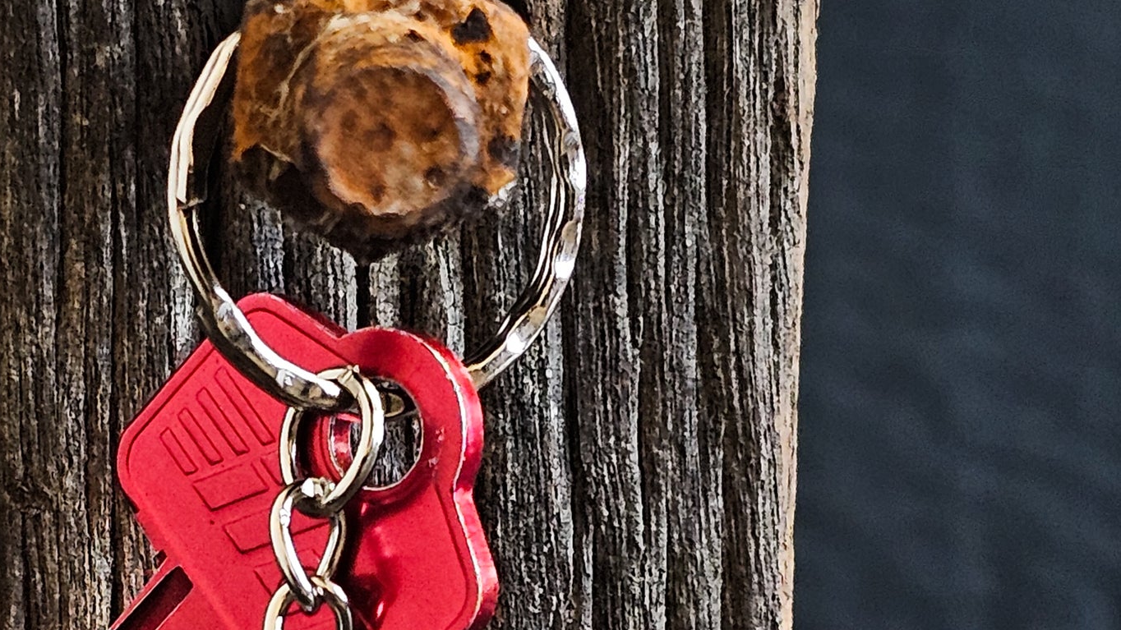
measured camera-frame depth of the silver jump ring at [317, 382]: 17.3 cm
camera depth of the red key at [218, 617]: 18.6 cm
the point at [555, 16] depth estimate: 20.2 cm
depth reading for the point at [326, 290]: 20.2 cm
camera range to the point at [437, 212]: 16.4 cm
